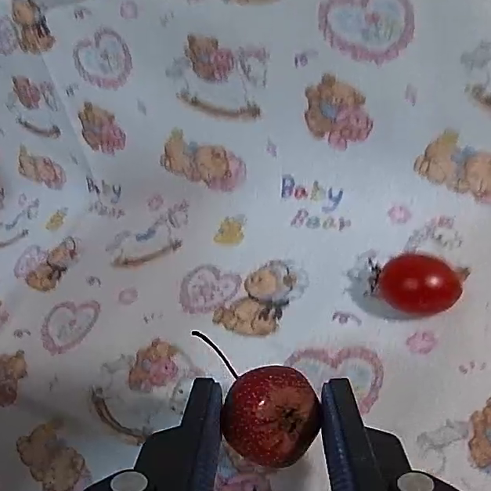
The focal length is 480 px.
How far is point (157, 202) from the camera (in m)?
0.258
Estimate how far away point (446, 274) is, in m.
0.155
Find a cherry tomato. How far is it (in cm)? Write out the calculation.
Pixel: (420, 283)
Opposite edges: (373, 285), (462, 285)
Size in pixels = 462 − 373 = 89 px
Actual size ≈ 3.1 cm
Distance from the camera = focal length × actual size ÷ size in pixels = 480 × 3.1 ÷ 89 = 16.7 cm
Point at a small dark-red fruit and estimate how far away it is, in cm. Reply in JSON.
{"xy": [272, 426], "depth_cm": 11.2}
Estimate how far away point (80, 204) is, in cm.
28.3
